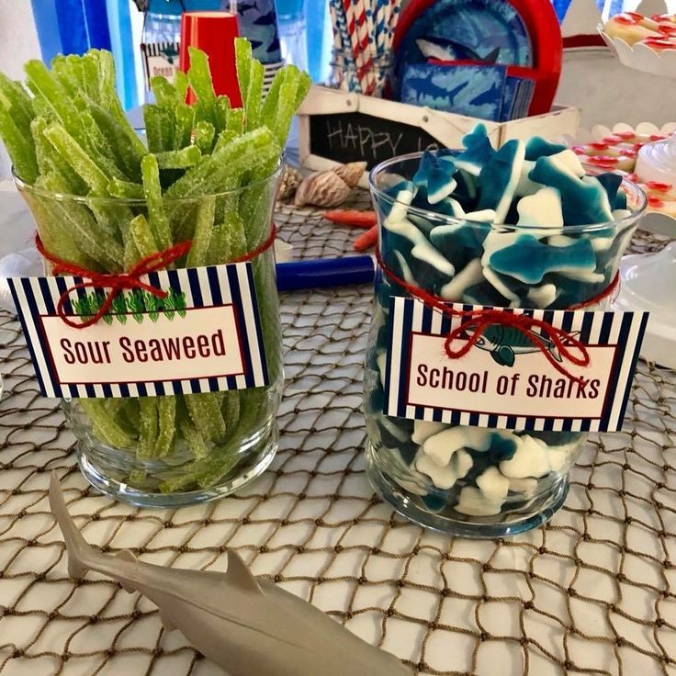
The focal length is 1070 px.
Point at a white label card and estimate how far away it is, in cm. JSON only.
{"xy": [511, 371], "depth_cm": 46.1}
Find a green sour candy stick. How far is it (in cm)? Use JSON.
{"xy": [226, 164], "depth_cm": 44.5}
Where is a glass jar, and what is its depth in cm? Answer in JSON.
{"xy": [466, 454], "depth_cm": 47.3}
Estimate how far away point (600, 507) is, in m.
0.526
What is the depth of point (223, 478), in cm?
52.5
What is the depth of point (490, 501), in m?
0.486
